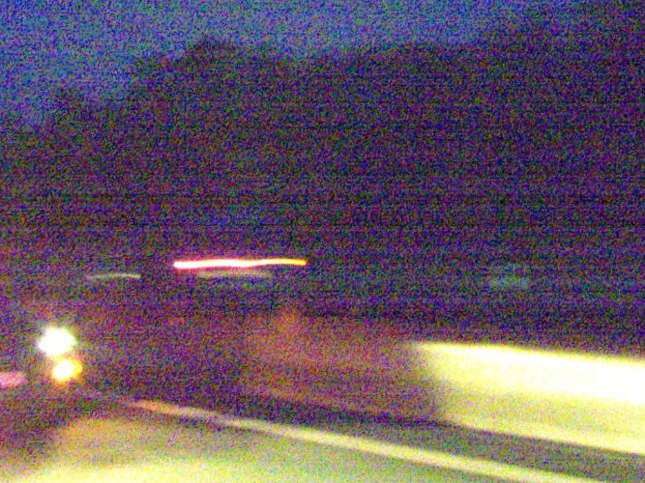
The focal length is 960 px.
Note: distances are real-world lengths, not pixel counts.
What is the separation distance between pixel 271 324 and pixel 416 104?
101 feet

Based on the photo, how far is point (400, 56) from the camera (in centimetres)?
4153

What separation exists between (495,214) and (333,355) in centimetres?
3042

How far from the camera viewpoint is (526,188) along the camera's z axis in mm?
37137

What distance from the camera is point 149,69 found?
7673cm

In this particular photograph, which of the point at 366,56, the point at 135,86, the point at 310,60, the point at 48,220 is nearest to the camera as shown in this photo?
the point at 366,56

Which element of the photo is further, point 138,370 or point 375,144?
point 375,144

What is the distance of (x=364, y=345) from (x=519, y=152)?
2900 centimetres

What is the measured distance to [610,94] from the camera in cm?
4059

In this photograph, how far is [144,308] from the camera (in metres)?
12.5

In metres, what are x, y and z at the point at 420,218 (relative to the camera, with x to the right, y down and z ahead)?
(4.31, -0.97, 41.84)

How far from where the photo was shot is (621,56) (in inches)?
1488

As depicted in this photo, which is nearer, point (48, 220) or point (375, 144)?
point (375, 144)

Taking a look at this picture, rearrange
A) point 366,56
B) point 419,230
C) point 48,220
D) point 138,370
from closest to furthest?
point 138,370
point 419,230
point 366,56
point 48,220

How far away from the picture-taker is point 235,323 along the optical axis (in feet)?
36.3

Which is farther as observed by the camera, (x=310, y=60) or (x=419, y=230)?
(x=310, y=60)

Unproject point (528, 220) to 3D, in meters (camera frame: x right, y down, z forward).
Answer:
(8.31, -0.81, 38.12)

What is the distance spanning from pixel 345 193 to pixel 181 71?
35.5m

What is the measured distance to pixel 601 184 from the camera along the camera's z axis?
3393cm

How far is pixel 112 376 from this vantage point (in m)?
12.4

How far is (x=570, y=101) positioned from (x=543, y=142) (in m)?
5.44

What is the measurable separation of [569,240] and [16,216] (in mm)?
47790

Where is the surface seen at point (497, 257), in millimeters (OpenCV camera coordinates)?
(6848, 622, 37049)
